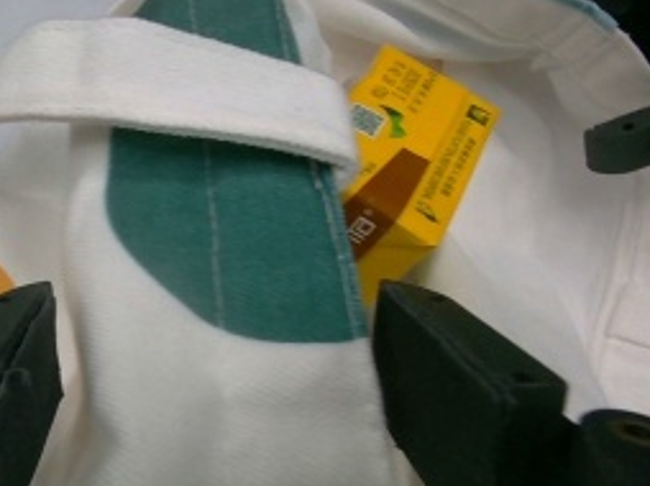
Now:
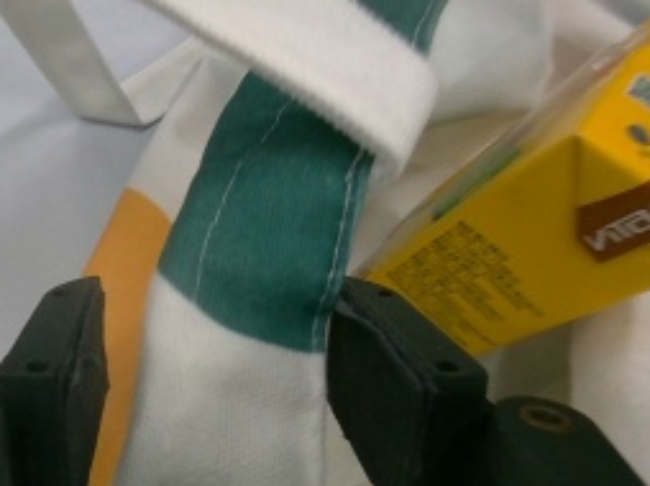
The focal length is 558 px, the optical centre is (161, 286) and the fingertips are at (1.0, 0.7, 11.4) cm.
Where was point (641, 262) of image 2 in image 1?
[381, 256]
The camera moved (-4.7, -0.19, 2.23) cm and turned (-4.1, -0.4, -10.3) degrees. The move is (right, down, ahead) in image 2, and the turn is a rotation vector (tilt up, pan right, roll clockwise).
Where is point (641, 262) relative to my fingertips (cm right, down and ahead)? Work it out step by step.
Same point in image 1: (381, 256)
Lens distortion: small
With the camera's turn undone = (381, 256) rotated by (4.1, 0.4, 10.3) degrees = (392, 256)
Shift in x = 392 - 641 = -249 px
Pixels from centre = 392 - 161 = 231 px
Depth = (focal length × move right - pixels from centre × move ahead) / shift = (558 × (-4.7) - 231 × 2.23) / (-249) = (-2622.6 - 515.13) / (-249) = -3137.73 / (-249) = 12.6 cm
Right of the camera ≈ 11.0 cm
Down from the camera ≈ -0.6 cm
Offset = (right, down, depth) - fingertips = (11.0, -0.6, 12.6) - (1.0, 0.7, 11.4) = (10.0, -1.3, 1.2) cm
Is that point where the fingertips would close? no
